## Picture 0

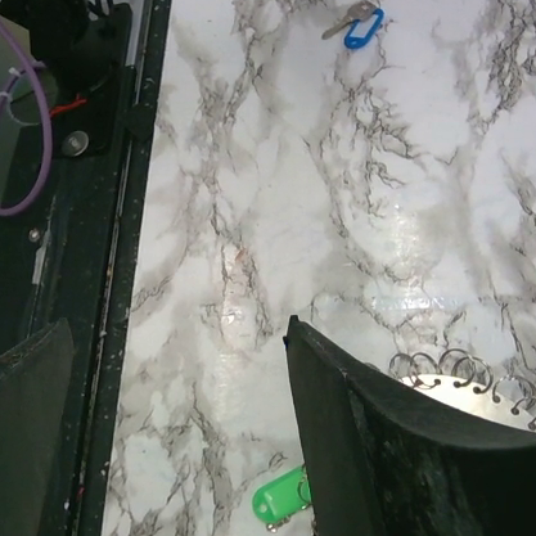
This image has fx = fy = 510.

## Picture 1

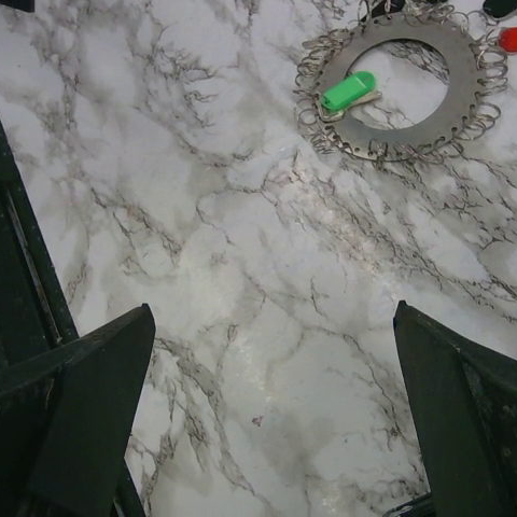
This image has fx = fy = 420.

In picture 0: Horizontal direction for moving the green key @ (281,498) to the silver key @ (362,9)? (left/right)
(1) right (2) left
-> 1
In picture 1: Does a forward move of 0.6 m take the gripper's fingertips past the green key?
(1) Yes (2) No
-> 1
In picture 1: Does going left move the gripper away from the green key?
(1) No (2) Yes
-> 2
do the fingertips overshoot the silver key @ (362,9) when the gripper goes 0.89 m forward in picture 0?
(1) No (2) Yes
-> 2
